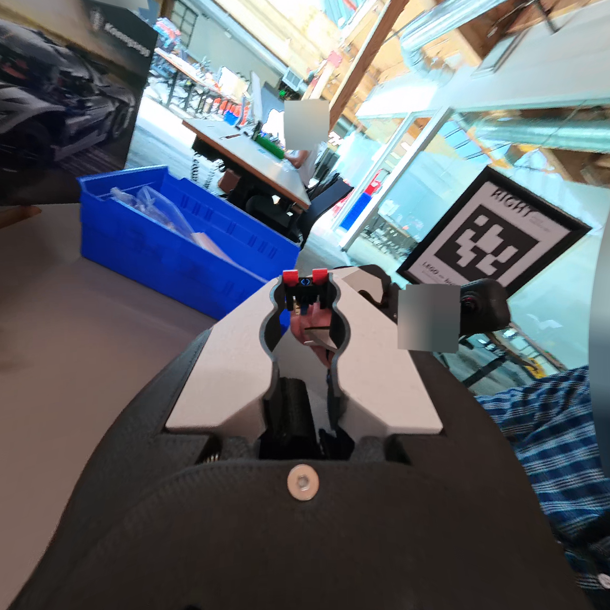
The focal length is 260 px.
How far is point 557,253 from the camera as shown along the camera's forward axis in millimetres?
555

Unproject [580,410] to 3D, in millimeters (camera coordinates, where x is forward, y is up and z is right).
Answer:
(297, -122, 320)

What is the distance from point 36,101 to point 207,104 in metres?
6.092

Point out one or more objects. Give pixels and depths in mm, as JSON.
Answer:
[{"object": "blue bin", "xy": [165, 237], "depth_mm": 306}, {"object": "small black lego assembly", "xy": [304, 292], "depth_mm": 138}]

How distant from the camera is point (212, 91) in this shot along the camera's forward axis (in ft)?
15.724

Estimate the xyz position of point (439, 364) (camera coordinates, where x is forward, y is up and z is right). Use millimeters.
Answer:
(79, -19, 42)

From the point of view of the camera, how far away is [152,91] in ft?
14.873

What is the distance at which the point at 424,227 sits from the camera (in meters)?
3.346

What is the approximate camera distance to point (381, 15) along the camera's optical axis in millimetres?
2880

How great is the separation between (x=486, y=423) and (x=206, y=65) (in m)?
6.970

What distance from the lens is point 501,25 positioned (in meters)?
2.957

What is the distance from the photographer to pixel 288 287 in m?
0.134

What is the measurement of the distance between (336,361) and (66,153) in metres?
0.473

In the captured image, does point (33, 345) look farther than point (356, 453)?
Yes

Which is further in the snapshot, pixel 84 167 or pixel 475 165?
pixel 475 165

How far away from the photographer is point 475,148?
371.2 cm

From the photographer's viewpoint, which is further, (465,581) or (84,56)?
(84,56)

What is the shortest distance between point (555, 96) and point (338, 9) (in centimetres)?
424.8
